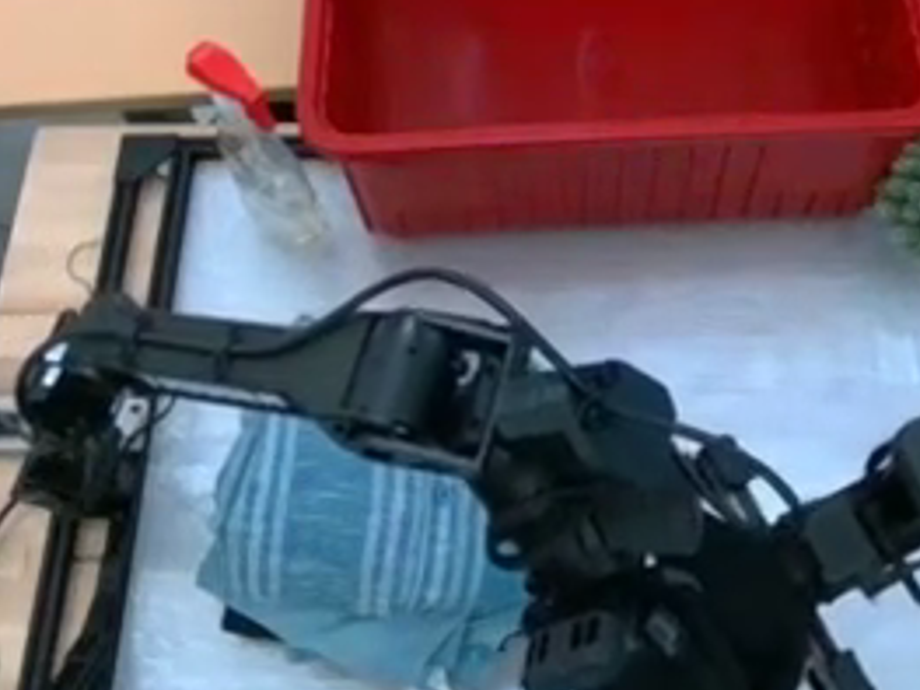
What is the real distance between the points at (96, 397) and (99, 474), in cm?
28.6
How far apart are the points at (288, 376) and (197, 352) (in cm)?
6.1
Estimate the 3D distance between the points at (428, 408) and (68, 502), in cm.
50.3
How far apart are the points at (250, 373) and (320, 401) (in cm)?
5.1
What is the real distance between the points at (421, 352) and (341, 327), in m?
0.048
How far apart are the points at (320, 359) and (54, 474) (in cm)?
42.9
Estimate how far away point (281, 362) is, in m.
0.584
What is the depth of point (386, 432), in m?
0.565
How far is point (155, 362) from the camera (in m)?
0.603
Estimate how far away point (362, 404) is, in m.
0.549
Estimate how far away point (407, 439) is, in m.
0.568
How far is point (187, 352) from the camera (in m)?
0.601
